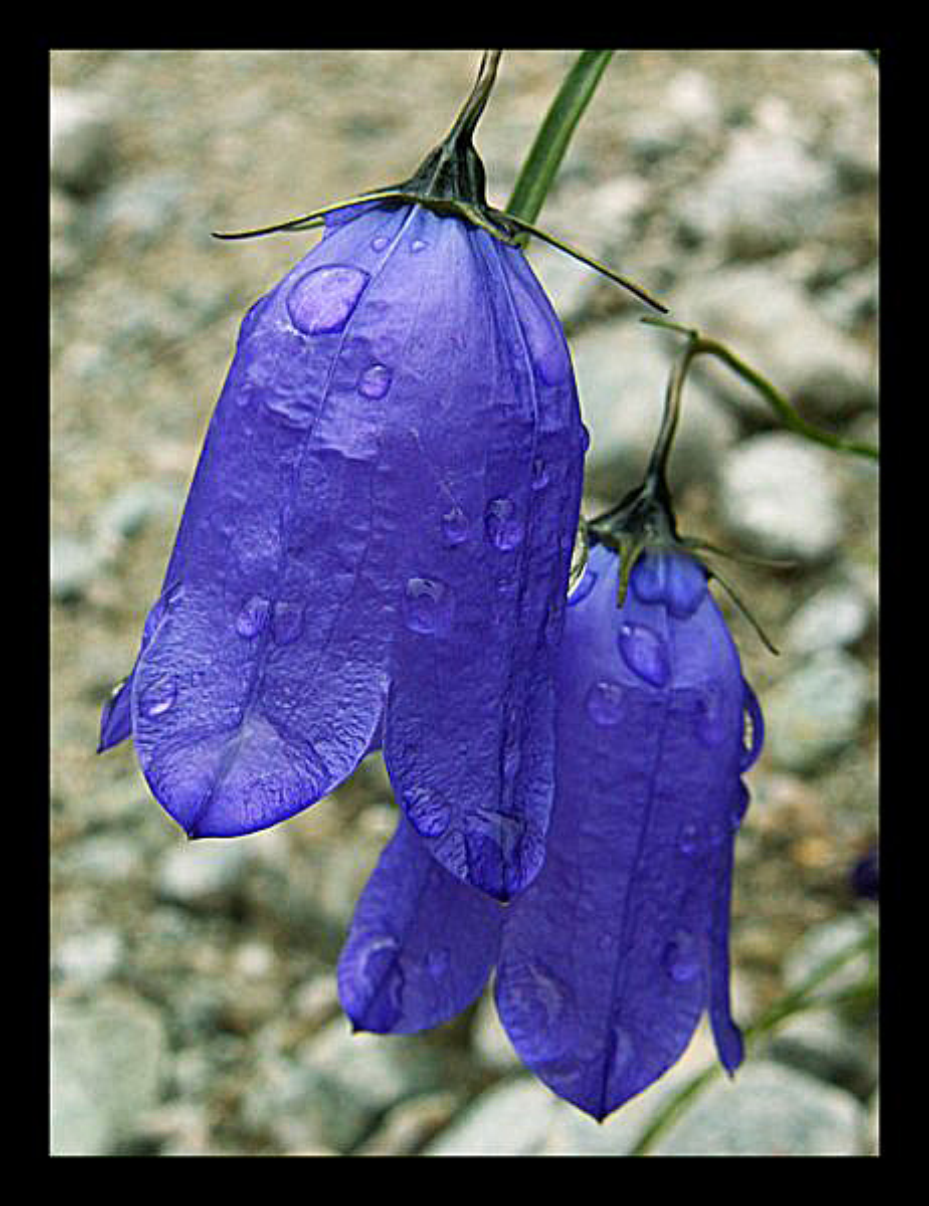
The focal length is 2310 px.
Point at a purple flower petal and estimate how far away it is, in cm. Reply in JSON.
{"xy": [481, 555], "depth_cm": 7.1}
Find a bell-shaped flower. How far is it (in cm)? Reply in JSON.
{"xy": [379, 543], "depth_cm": 7.0}
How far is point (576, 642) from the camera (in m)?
0.079
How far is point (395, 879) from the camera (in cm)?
8.0
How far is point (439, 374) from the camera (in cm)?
7.0
